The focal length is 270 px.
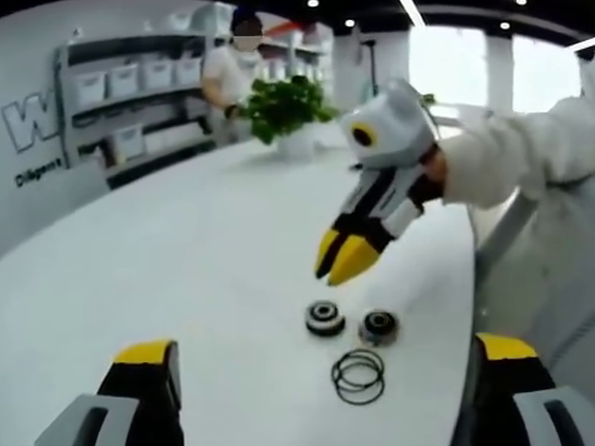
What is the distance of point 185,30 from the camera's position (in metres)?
1.79

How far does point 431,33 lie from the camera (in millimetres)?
3655

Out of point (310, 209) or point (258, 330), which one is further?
point (310, 209)

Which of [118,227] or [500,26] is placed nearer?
[118,227]

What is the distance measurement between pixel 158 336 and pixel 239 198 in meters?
0.43

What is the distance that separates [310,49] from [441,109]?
2670 mm

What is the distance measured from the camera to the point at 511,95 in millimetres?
3296

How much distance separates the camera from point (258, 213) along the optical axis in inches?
21.78

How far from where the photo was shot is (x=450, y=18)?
3.29 meters

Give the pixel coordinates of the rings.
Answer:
(359, 374)

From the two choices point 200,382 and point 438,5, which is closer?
point 200,382

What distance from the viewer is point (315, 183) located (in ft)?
2.27

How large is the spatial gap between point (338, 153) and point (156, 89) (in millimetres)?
1784

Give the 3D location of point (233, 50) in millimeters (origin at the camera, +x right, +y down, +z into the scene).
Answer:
(-444, -1112, 1431)

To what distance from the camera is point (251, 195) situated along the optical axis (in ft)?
2.14

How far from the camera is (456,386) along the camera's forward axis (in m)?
0.17

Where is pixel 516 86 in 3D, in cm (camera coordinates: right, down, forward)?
(398.9, -255.0, 316.0)

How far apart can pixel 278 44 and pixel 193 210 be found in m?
3.26
